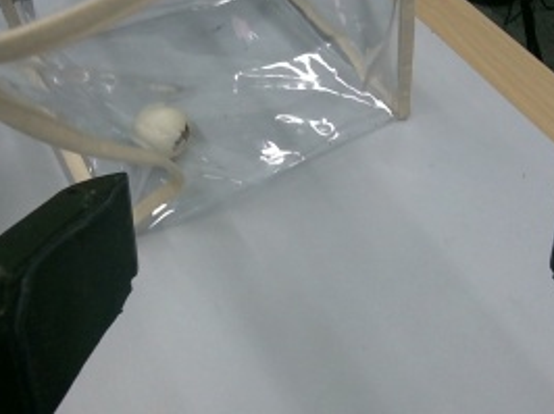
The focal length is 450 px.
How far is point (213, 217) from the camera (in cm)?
30.7
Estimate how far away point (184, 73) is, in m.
0.378
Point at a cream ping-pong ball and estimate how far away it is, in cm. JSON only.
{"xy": [161, 127], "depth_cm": 34.4}
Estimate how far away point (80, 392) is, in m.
0.241
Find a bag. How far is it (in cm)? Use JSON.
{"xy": [203, 67], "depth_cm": 38.4}
